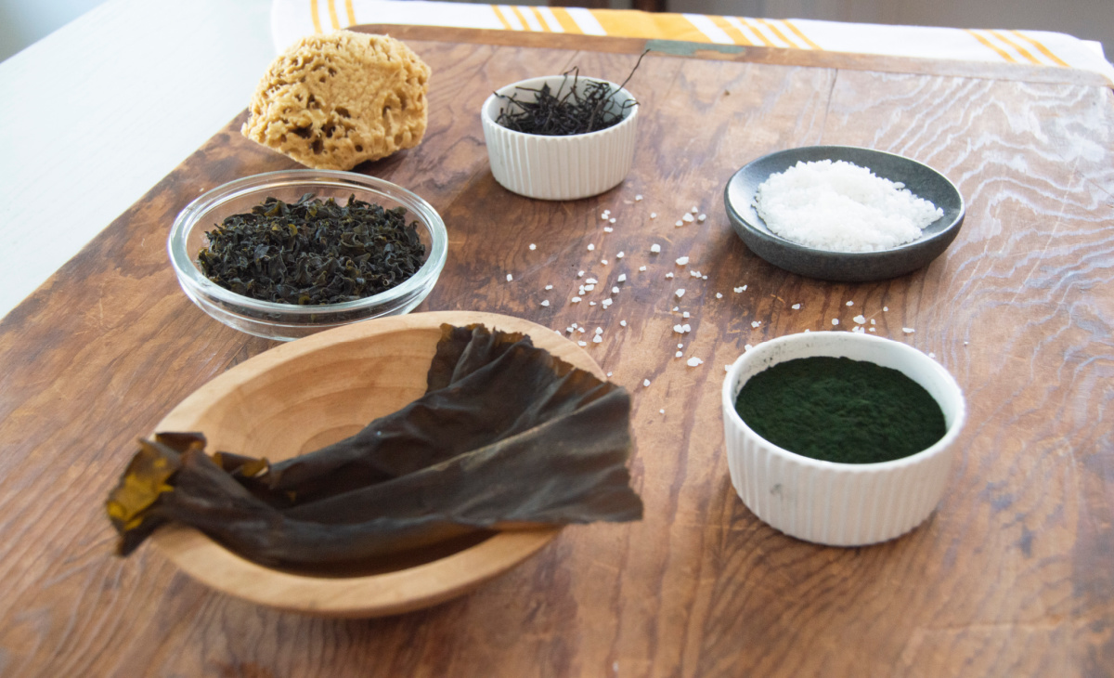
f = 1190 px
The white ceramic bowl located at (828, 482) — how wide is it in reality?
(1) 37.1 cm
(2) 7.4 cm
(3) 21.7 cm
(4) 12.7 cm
2
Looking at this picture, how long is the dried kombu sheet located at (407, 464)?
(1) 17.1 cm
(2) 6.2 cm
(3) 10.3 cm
1
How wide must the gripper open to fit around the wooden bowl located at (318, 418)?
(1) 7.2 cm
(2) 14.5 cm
2
